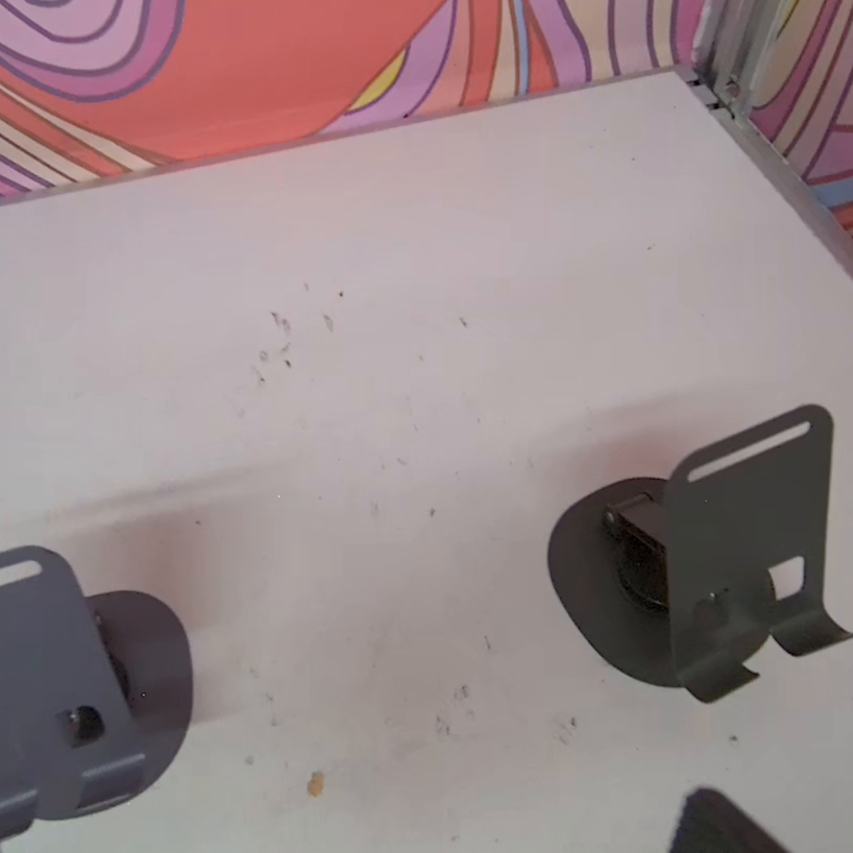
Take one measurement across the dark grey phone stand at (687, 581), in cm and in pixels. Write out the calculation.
Physical span ≈ 9.5 cm
Opposite edges: (578, 627), (826, 525)
Span in the image = √((826 − 578)² + (627 − 525)²) = 268 px
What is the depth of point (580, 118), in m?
0.480
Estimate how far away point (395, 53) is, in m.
0.490
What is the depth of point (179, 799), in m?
0.261
